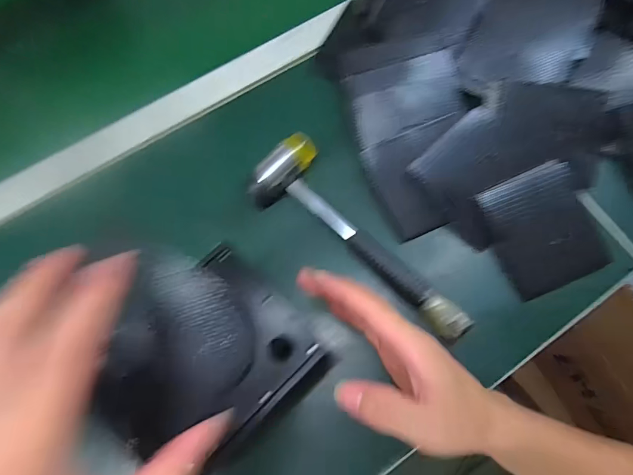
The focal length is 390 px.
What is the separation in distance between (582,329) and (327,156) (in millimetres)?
551

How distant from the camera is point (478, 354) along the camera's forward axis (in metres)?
0.359

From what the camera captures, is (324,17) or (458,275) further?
(324,17)

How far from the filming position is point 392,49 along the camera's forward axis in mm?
434

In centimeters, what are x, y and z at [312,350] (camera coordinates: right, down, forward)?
(-0.2, 8.5, 29.5)

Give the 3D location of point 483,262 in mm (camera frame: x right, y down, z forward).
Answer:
(165, 25, 372)

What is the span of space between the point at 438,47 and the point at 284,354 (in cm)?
36.7

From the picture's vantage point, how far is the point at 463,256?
37.5cm

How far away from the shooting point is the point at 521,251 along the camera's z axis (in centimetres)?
36.4

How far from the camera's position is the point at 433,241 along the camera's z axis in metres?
0.380

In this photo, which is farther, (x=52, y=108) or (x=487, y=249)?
(x=52, y=108)

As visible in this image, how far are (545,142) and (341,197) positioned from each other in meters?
0.220

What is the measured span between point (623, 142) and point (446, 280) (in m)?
0.239

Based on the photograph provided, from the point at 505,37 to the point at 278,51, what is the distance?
25.6 cm

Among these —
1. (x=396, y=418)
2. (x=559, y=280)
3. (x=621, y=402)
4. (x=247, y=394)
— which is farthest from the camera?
(x=621, y=402)

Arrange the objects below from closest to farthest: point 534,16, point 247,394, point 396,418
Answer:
point 396,418 → point 247,394 → point 534,16

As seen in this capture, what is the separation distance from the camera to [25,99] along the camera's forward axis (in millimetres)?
614

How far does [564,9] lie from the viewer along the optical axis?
0.409 metres

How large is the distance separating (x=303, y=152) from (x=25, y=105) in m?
0.476

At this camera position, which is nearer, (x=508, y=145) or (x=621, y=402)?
(x=508, y=145)

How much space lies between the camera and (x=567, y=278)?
359 millimetres

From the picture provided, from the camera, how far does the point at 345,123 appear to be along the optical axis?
0.415 meters

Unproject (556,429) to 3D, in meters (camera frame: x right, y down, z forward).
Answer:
(0.200, 0.161, 0.308)
